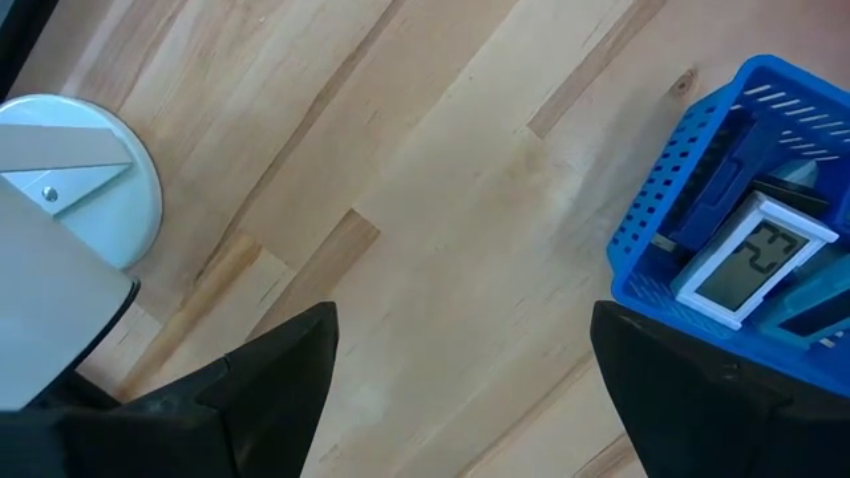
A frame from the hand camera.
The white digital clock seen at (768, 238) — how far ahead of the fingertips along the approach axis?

~9.0 centimeters

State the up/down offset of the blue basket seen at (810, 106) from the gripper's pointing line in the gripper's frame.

4.8 centimeters up

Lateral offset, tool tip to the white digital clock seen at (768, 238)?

14.7 centimeters to the right

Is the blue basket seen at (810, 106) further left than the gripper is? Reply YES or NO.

NO

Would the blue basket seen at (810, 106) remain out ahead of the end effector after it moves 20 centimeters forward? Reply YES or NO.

NO

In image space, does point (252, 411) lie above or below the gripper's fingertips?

below

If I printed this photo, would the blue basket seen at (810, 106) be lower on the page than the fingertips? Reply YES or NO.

NO

